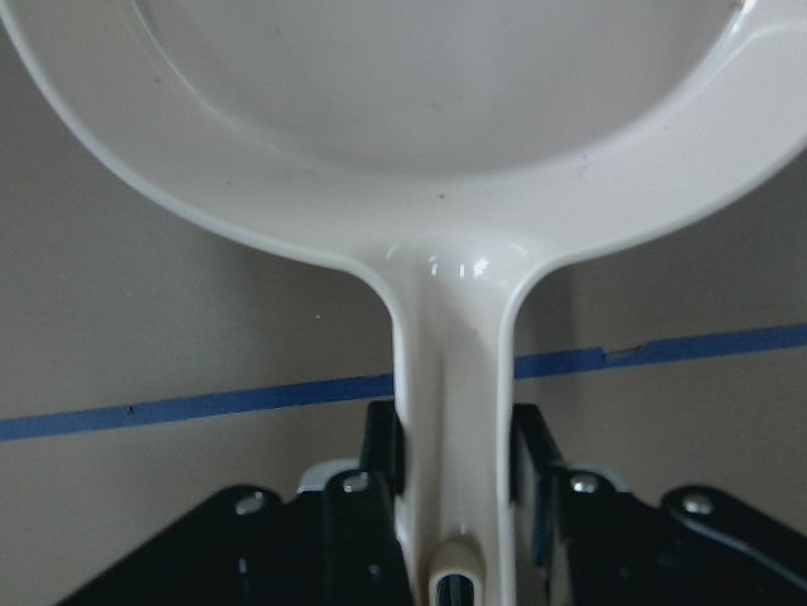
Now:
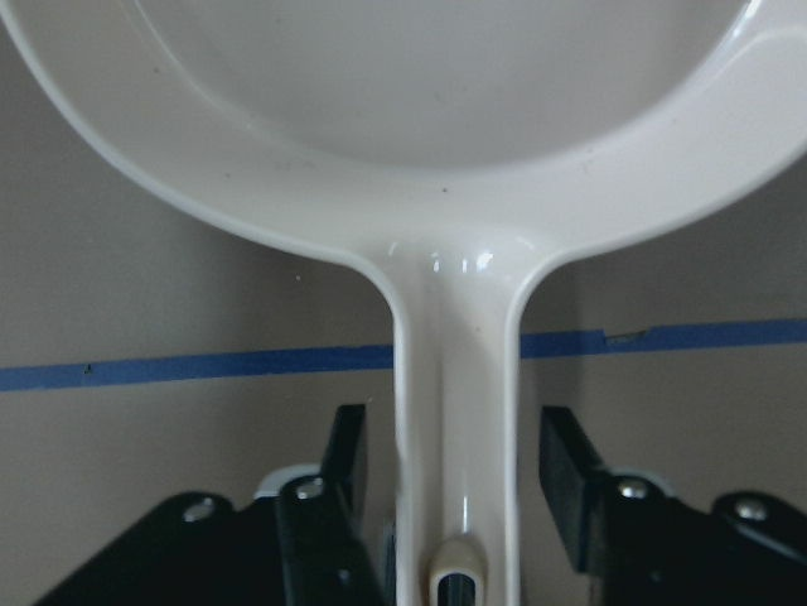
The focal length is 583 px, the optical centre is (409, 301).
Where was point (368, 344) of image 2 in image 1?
[385, 372]
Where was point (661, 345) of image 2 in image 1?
[657, 358]
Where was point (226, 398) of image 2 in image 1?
[257, 430]
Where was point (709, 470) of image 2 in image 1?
[711, 471]
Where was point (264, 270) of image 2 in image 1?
[286, 311]
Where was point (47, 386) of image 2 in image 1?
[93, 428]
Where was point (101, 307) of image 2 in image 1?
[139, 353]
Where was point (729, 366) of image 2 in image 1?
[722, 374]
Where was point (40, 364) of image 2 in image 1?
[86, 408]
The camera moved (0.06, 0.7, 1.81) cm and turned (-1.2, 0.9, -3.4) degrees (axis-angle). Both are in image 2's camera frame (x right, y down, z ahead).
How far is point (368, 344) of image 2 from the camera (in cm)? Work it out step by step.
Same point in image 1: (385, 372)
Lens distortion: small
Without the rotation = (385, 372) rotated by (1.2, -0.9, 3.4) degrees = (372, 358)
Shift in y = 358 - 344 = 14 px
Pixels from centre = 358 - 301 = 57 px
Depth = (focal length * move down - pixels from centre * move ahead) / shift = (583 * 0.7 - 57 * 1.81) / 14 = (408.1 - 103.17) / 14 = 304.93 / 14 = 21.8 cm
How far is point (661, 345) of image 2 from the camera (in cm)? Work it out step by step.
Same point in image 1: (657, 358)
Lens distortion: small
Without the rotation = (657, 358) rotated by (1.2, -0.9, 3.4) degrees = (642, 360)
Shift in x = 642 - 661 = -19 px
Pixels from centre = 642 - 409 = 233 px
Depth = (focal length * move right - pixels from centre * move ahead) / shift = (583 * 0.06 - 233 * 1.81) / (-19) = (34.98 - 421.73) / (-19) = -386.75 / (-19) = 20.4 cm
